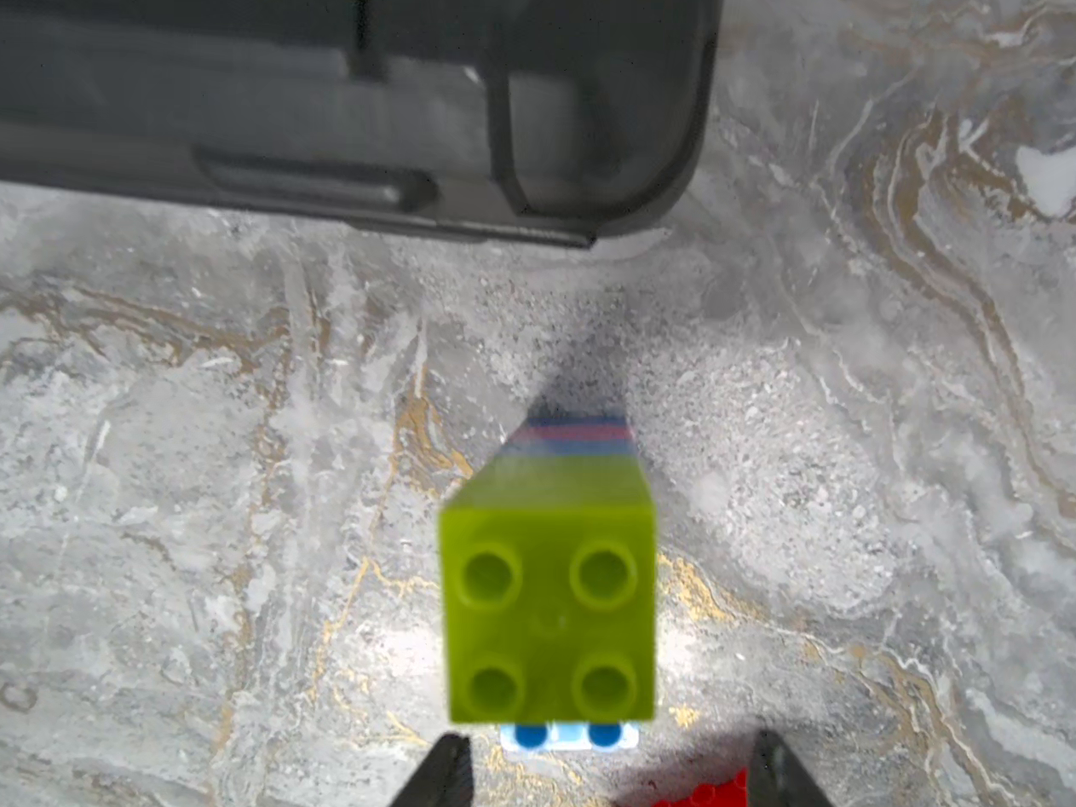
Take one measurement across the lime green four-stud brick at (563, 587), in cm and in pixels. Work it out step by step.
Actual size ≈ 3.0 cm
Edges: (443, 587), (654, 587)
Size in pixels = 654 - 443 = 211 px
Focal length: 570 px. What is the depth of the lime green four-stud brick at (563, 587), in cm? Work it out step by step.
Distance = focal length · actual size / size in pixels = 570 · 3.0 / 211 = 8.1 cm
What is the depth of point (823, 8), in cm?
15.4
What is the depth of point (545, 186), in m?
0.103
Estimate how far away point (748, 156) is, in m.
0.161
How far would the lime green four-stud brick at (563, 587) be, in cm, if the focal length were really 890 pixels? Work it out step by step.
Distance = focal length · actual size / size in pixels = 890 · 3.0 / 211 = 12.7 cm
